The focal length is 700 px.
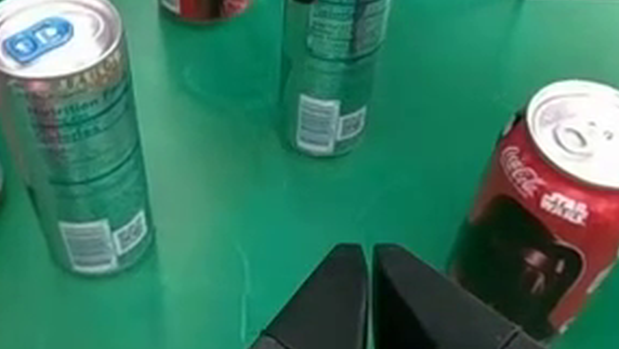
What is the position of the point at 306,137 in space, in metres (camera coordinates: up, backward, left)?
(0.021, -0.395, 0.002)

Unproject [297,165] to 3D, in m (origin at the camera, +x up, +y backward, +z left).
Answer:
(0.005, -0.400, 0.007)

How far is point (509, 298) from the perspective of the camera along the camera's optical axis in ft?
1.001

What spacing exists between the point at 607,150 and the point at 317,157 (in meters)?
0.181

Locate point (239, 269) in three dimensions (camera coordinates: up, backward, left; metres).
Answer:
(-0.047, -0.354, 0.035)

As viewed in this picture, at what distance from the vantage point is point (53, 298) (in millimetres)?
336

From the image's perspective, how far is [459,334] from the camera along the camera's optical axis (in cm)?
7.5

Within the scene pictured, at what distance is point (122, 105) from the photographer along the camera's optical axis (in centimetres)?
27.6

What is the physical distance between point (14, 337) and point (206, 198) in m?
0.116

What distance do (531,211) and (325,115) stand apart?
143 mm

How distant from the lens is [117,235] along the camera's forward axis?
1.067 ft

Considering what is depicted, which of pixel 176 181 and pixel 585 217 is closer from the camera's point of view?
pixel 585 217

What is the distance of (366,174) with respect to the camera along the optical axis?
1.315ft

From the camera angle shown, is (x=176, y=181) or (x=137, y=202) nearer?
(x=137, y=202)

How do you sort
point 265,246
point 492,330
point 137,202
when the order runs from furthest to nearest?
point 265,246 → point 137,202 → point 492,330

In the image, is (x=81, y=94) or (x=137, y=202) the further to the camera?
(x=137, y=202)

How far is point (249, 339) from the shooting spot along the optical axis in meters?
0.330

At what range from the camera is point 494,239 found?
0.291m

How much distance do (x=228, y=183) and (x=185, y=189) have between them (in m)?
0.024

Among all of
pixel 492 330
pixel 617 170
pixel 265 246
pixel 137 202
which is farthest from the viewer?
pixel 265 246

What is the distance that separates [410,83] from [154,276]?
20.6 centimetres

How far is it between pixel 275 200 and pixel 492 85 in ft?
0.563

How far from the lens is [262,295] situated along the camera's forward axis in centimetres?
34.5
